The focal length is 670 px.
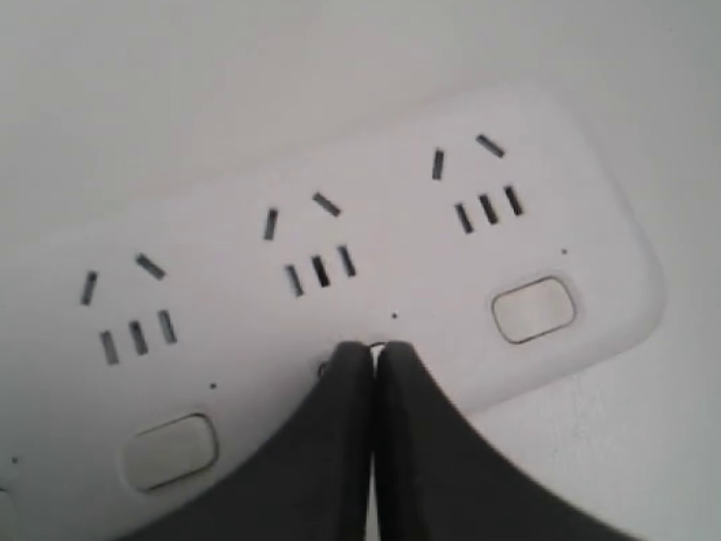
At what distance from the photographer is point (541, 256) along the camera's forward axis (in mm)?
163

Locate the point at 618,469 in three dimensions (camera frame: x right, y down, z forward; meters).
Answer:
(0.062, 0.048, 0.166)

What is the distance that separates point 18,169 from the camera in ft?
0.579

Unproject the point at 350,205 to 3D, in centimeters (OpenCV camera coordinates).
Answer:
(-0.2, -1.6, 16.4)

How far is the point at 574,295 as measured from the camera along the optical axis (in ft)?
0.530

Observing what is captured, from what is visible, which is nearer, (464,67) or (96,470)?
(96,470)

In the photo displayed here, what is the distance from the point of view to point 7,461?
0.147m

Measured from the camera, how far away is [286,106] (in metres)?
0.183

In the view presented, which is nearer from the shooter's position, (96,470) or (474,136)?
(96,470)

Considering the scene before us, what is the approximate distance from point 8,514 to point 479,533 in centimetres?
12.2

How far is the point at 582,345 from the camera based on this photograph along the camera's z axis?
0.160 metres

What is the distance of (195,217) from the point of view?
162mm

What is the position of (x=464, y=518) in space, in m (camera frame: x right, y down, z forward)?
(0.010, 0.023, 0.064)

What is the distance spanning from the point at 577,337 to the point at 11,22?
174 mm

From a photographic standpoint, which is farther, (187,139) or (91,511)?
(187,139)

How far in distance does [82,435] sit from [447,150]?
107 millimetres

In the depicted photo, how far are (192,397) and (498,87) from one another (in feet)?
0.366

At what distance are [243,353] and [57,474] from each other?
0.046m

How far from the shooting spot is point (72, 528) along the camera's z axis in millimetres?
145

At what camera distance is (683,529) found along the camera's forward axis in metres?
0.165

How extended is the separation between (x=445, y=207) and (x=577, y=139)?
0.133 ft
